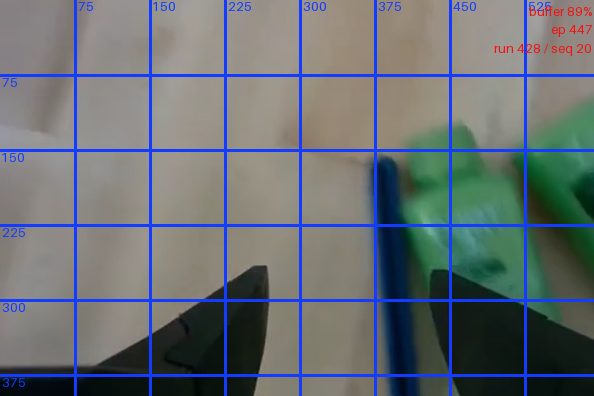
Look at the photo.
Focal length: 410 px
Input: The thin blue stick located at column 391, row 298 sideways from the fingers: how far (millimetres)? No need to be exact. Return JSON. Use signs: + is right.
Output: {"right_mm": 17}
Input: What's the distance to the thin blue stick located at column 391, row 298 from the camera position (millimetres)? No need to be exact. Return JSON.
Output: {"result_mm": 142}
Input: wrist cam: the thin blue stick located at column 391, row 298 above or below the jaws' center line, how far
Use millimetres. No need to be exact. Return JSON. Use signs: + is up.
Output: {"up_mm": -21}
